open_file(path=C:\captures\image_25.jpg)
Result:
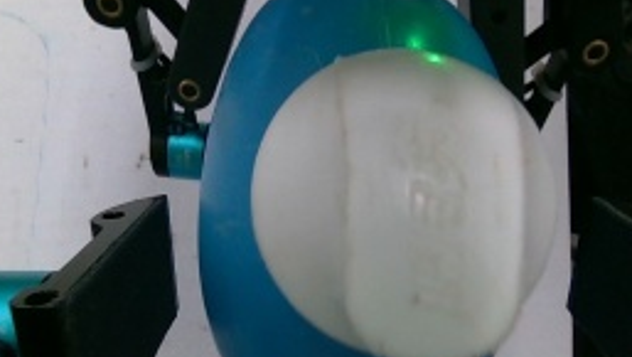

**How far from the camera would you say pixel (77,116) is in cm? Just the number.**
30.6

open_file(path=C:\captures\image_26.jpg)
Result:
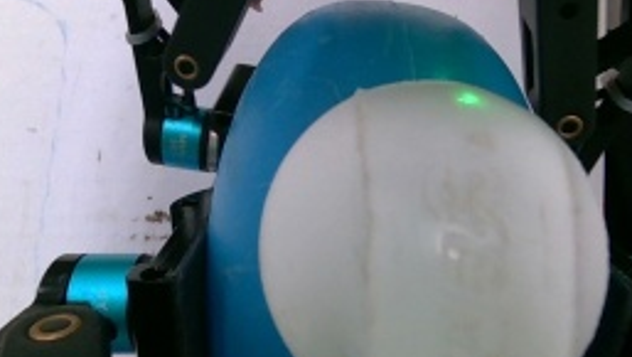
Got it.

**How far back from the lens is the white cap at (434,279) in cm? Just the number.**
5.9

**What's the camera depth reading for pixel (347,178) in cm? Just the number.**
6.5

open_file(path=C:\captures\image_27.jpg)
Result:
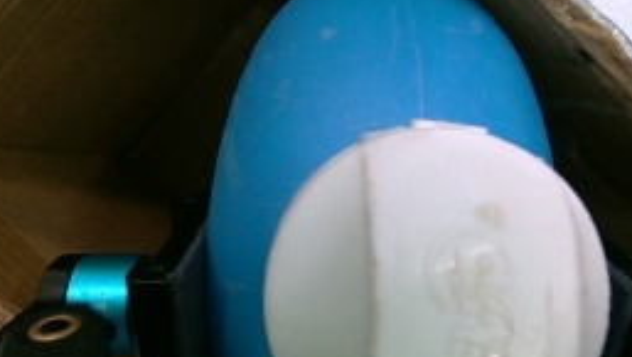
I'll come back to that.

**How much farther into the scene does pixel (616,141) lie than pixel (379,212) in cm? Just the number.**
3.1

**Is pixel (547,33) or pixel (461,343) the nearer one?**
pixel (461,343)

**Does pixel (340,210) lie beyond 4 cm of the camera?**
yes

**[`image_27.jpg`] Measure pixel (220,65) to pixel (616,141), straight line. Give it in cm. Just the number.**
17.8

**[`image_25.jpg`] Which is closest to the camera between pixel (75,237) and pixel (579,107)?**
pixel (75,237)

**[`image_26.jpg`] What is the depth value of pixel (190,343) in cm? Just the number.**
8.2

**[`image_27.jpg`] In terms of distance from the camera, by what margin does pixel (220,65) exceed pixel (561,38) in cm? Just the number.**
15.5

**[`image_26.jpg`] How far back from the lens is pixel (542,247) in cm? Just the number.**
6.0

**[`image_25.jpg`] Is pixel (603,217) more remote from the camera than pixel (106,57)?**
no

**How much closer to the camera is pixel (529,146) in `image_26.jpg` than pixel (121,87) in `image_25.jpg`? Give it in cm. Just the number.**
24.4

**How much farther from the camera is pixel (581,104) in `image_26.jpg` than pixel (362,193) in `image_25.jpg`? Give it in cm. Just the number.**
3.6

